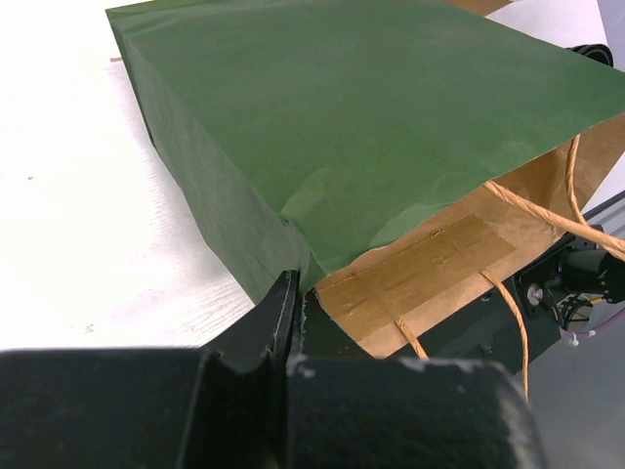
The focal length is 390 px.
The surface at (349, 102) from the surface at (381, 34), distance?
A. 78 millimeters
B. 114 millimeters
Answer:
A
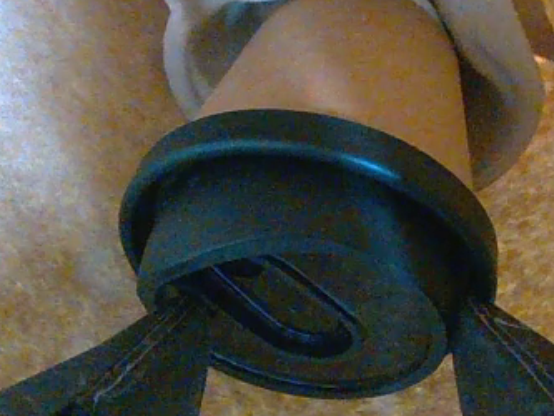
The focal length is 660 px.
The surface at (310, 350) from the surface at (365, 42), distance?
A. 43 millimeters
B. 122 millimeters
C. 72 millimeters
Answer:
C
